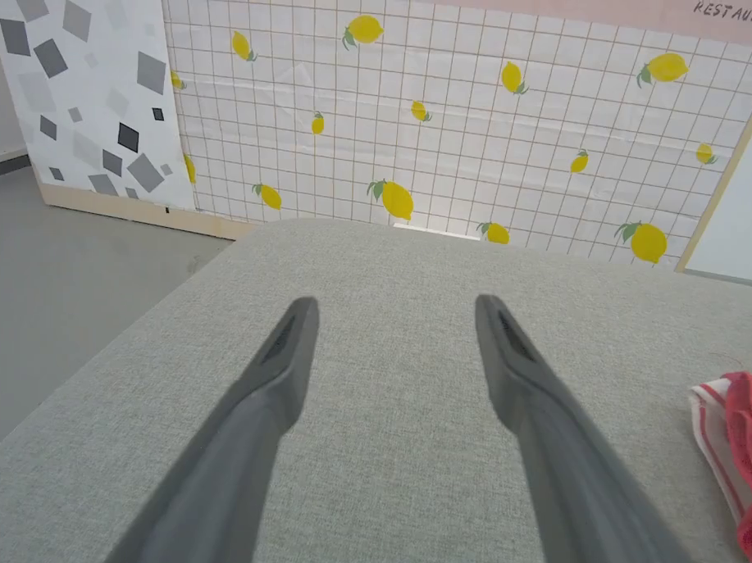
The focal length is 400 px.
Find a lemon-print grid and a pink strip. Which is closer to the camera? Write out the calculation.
Lemon-print grid: at (554, 220), depth ≈ 93.5 cm
Pink strip: at (751, 23), depth ≈ 67.5 cm
Compare the depths: 67.5 < 93.5
Closer to the camera: pink strip
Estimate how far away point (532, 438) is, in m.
0.073
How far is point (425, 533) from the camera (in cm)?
19.2
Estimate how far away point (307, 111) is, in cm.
92.2
